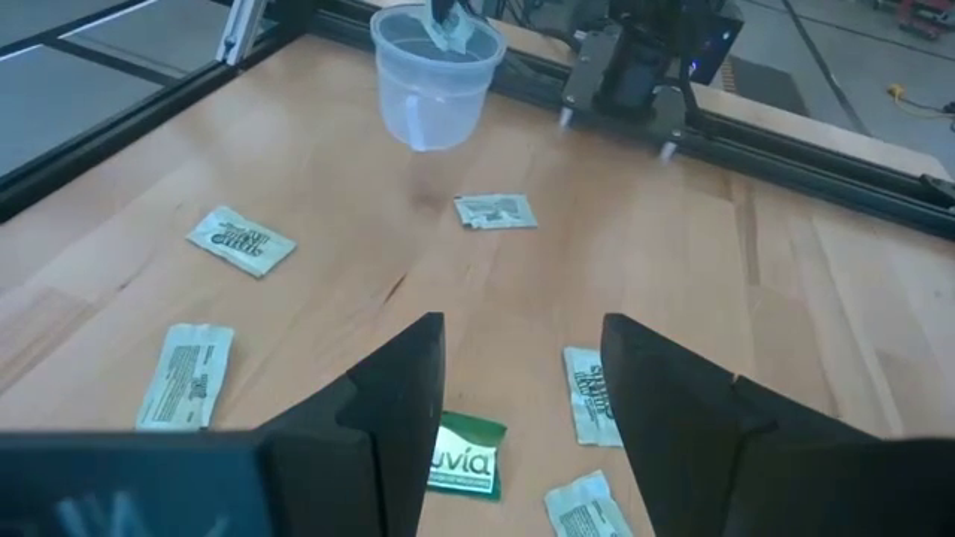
vertical TCP jog to the white packet @ x=194, y=357 in wrist frame (m)	0.076 down
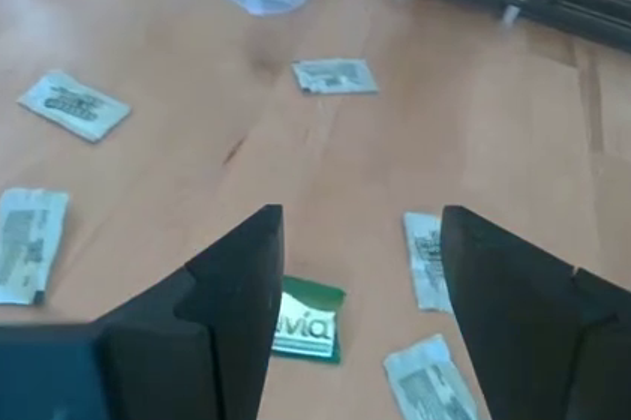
vertical TCP jog to the green packet in wrist frame (m)	0.105 down
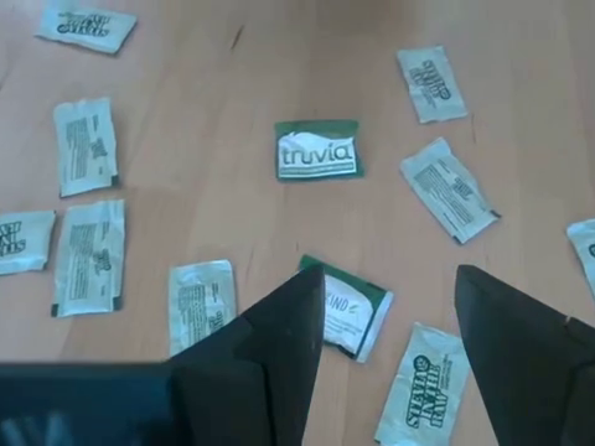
vertical TCP jog to the green packet @ x=317, y=155 in wrist frame (m)	0.007 up
